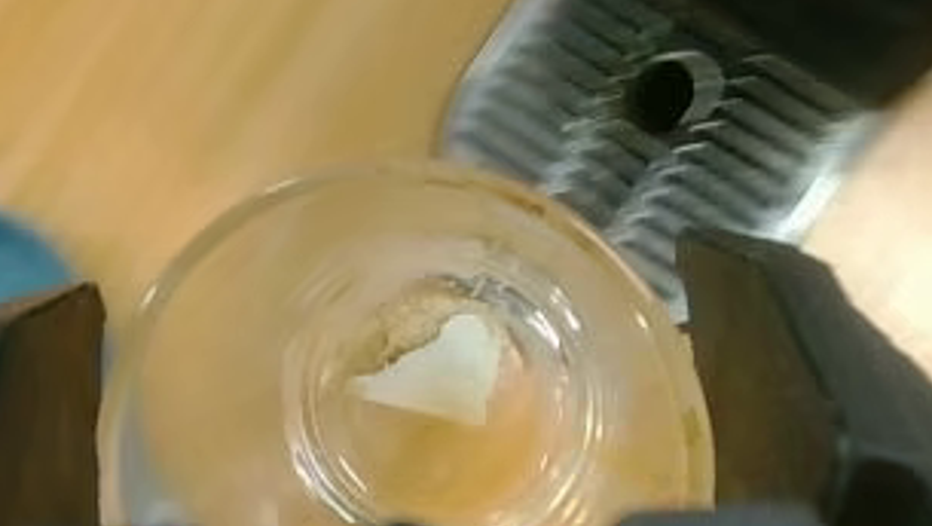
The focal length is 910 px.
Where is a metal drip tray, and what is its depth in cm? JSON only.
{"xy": [615, 96], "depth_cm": 21.0}
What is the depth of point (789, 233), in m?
0.203
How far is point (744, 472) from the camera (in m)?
0.098
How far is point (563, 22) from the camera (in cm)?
21.2
